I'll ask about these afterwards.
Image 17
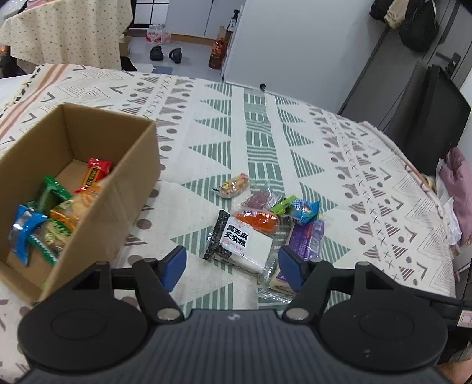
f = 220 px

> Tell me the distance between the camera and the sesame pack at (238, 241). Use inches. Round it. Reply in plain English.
The depth is 9 inches.
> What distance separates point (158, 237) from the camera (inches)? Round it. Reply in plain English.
It's roughly 9 inches from the lens.
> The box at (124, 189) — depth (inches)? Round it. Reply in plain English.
About 7 inches.
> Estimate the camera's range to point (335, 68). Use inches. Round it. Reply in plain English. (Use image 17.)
I'd say 49 inches.
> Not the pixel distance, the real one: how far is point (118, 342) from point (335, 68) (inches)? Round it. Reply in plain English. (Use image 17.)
Roughly 67 inches.
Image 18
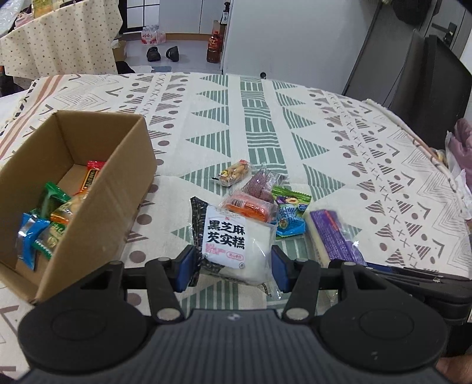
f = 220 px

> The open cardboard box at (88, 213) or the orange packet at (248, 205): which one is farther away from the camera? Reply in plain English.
the orange packet
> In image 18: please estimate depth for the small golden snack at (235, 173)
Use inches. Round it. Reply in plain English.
About 11 inches from the camera.
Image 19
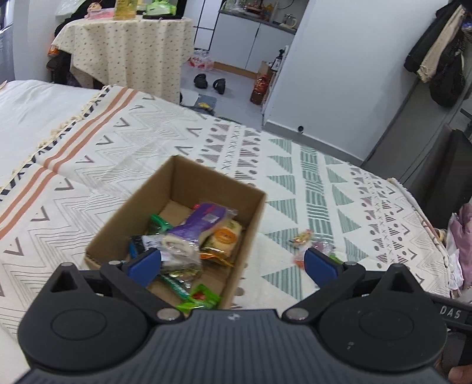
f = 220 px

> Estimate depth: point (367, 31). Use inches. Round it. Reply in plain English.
It's 36 inches away.
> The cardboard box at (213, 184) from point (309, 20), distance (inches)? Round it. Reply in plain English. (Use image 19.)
Approximately 56 inches.
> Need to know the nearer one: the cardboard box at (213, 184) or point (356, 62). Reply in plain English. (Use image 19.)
The nearer one is the cardboard box at (213, 184).
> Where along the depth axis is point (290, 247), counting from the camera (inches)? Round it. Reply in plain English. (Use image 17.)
Point (290, 247) sits about 10 inches away.
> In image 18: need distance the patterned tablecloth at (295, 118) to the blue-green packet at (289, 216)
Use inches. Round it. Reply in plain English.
That's roughly 10 inches.
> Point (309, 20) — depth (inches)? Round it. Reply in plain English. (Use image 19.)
Close to 40 inches.
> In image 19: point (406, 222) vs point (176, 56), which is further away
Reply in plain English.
Point (176, 56), I'd say.
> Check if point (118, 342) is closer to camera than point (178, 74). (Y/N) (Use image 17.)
Y
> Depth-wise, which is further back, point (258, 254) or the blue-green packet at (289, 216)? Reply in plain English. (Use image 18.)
The blue-green packet at (289, 216) is more distant.
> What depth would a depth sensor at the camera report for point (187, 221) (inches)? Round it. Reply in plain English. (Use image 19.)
Close to 11 inches.
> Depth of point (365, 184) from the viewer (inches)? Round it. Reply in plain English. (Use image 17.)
About 16 inches from the camera.
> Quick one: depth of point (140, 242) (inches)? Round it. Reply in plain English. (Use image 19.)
10 inches or so.
